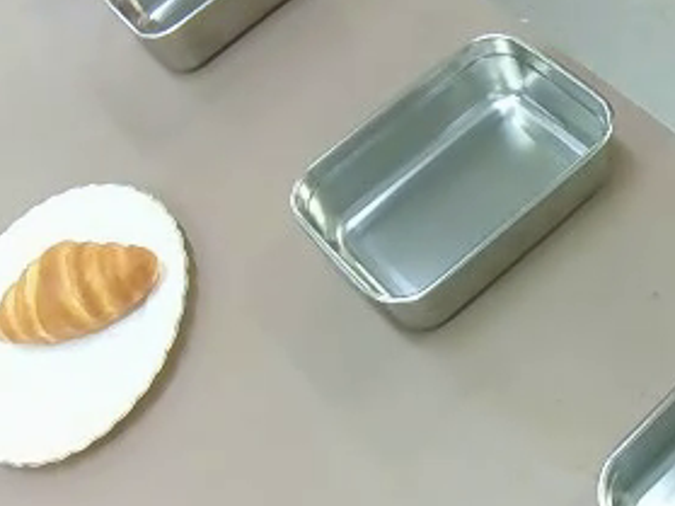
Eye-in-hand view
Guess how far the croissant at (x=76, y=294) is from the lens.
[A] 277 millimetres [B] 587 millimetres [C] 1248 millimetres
B
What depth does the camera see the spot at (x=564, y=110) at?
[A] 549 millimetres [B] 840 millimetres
A
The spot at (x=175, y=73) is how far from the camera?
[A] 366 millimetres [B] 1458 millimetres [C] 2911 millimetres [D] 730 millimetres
D
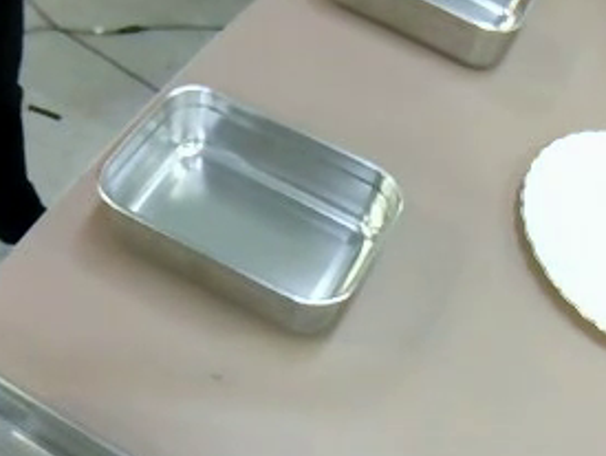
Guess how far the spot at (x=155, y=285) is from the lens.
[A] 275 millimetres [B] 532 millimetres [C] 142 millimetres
B
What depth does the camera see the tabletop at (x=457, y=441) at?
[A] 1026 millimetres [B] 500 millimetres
B
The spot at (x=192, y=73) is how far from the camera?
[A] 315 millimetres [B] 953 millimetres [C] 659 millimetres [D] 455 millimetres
C
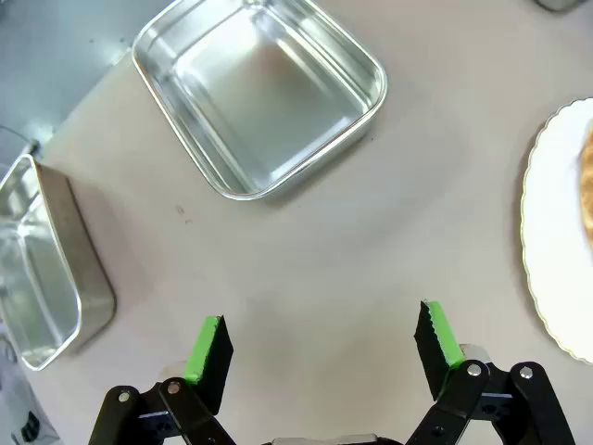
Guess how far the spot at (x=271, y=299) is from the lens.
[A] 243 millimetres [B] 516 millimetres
A
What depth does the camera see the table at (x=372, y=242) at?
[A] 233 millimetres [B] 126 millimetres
A
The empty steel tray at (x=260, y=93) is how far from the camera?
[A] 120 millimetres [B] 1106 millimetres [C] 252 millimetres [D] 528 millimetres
C
